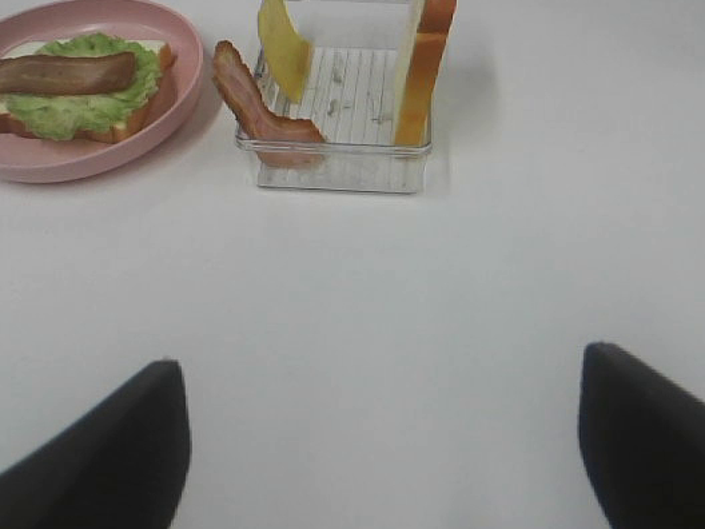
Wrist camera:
The distance between the camera and the cheese slice near (281, 27) comes out to 20.4 inches.
The range from the camera to point (318, 319) is 16.2 inches.
From the lens, point (520, 111) is about 20.5 inches away.
Looking at point (522, 477) and point (247, 83), the one further back is point (247, 83).
Looking at point (203, 23) and point (690, 369), the camera sits closer to point (690, 369).
